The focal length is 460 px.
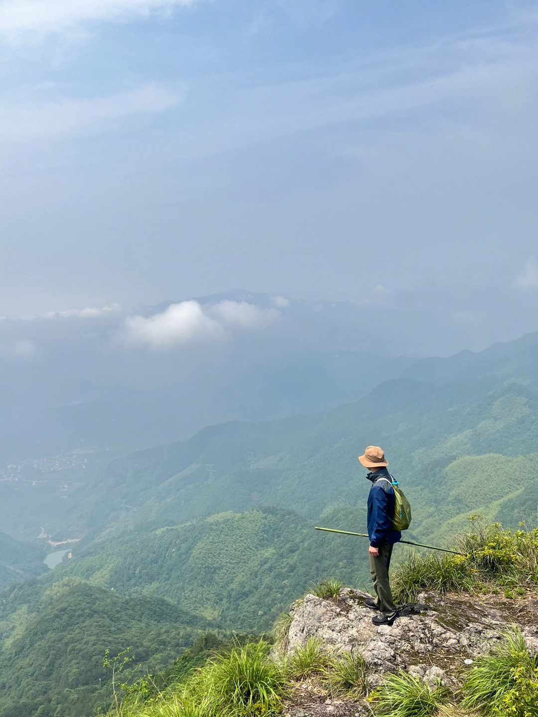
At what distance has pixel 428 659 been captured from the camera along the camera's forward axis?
19.5 feet

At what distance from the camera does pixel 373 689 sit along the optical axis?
5.61 m

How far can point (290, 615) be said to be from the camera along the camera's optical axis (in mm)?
8914

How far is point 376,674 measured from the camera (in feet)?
18.8

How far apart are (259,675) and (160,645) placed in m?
80.6

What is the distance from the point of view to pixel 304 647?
7074mm

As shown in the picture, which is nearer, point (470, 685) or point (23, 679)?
point (470, 685)

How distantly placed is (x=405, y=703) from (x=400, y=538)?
226 cm

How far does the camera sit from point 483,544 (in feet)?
29.6

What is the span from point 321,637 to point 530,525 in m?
8.61

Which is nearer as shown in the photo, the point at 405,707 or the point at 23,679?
the point at 405,707

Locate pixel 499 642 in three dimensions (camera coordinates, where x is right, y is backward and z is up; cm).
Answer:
(307, -616, -378)

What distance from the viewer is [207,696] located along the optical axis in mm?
5695

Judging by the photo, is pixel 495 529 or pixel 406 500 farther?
pixel 495 529

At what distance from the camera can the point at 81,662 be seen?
72750 millimetres

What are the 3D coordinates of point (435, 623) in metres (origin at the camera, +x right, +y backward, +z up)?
(2.38, -6.61, -3.79)

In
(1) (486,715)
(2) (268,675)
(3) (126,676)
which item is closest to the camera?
(1) (486,715)

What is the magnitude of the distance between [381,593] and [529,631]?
2.04 meters

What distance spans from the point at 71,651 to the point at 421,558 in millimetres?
91398

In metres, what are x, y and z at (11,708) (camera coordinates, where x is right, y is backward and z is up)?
(-35.77, -64.19, -48.72)

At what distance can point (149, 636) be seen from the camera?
7788 centimetres

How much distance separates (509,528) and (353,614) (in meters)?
4.18

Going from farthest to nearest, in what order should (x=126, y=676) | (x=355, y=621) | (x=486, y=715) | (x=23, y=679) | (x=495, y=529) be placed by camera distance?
(x=23, y=679) → (x=126, y=676) → (x=495, y=529) → (x=355, y=621) → (x=486, y=715)
